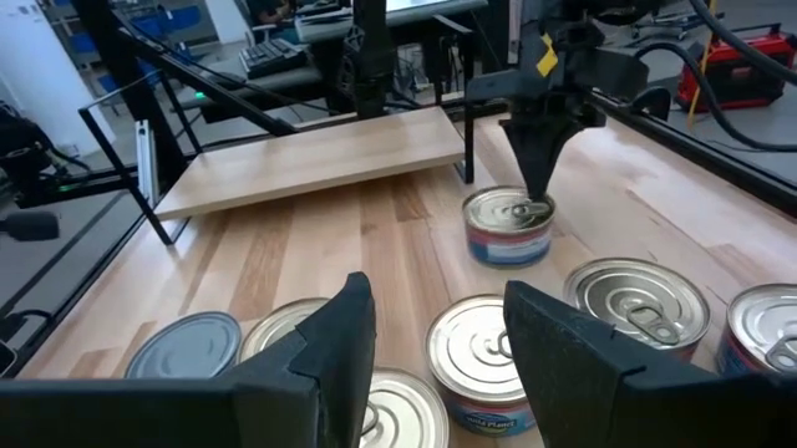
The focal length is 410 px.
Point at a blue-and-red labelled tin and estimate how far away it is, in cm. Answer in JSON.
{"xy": [507, 222], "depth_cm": 37.1}
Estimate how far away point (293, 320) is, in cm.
30.5
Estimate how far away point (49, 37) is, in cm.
306.1
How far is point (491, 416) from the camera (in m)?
0.230
